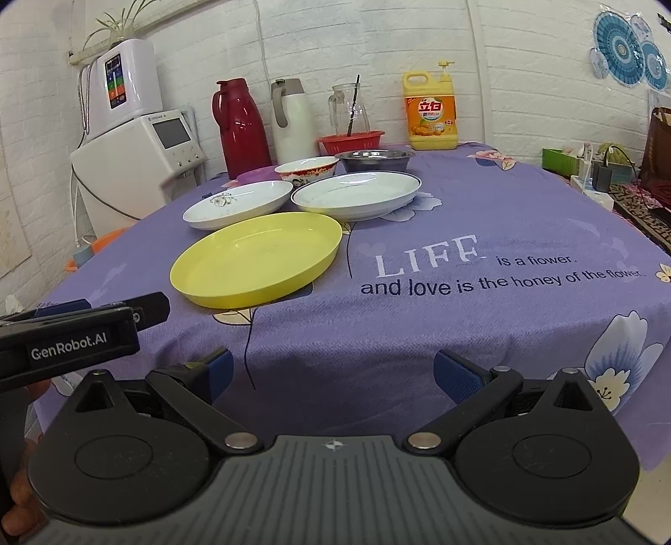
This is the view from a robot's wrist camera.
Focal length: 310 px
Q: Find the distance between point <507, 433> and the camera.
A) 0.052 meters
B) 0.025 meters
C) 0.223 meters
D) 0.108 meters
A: A)
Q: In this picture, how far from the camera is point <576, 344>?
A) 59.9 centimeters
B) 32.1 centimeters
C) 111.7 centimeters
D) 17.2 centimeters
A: D)
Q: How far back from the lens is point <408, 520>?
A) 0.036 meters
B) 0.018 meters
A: A)
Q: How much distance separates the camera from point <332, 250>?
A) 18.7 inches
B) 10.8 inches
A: B)
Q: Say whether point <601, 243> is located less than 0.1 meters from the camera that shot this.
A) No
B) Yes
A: A)
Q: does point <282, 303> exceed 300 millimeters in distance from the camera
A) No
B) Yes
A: A)
